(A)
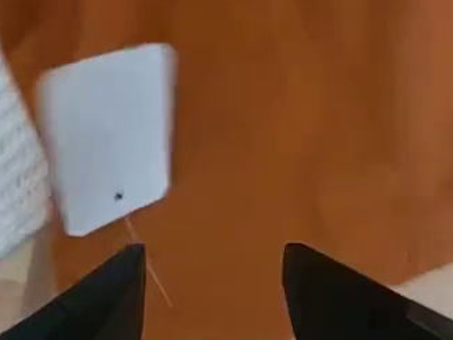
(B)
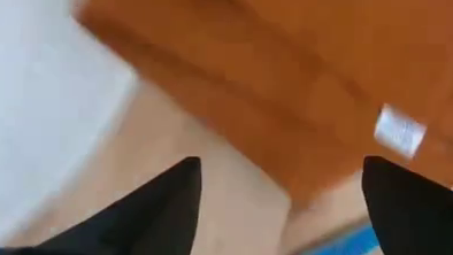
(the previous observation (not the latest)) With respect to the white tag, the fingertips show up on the right side of the frame.
